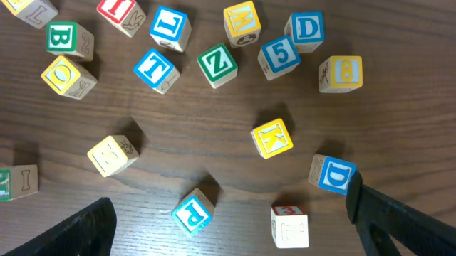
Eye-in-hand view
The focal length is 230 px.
Operator: Give the 3D distance separating the cube at (279,59) and the green block at (62,29). I need it in cm. Leave out the unit.
Robot: 21.5
Operator: Determine the physical width of the green block at (62,29). I need it in cm. Leave out the unit.
Robot: 3.0
